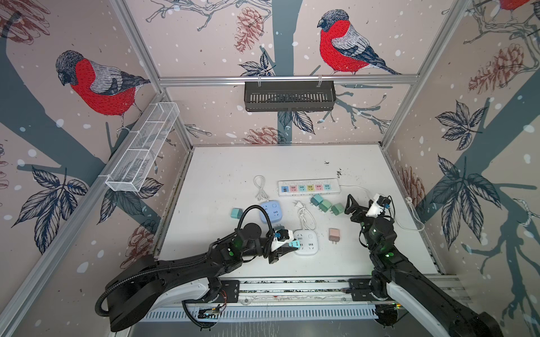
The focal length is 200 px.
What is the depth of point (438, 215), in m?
0.843
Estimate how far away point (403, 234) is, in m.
0.891
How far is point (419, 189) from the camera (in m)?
0.963
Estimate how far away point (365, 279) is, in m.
0.768
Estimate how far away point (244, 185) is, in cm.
106.0
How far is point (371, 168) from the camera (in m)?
1.111
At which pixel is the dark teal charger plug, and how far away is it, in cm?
(317, 199), 96.9 cm
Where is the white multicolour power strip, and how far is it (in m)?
(309, 187), 1.006 m
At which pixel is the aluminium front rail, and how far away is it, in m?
(275, 292), 0.761 m
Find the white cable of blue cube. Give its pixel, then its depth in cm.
(259, 180), 106.5 cm
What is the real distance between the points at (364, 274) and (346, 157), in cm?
60.1
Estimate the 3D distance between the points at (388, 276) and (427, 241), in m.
0.460
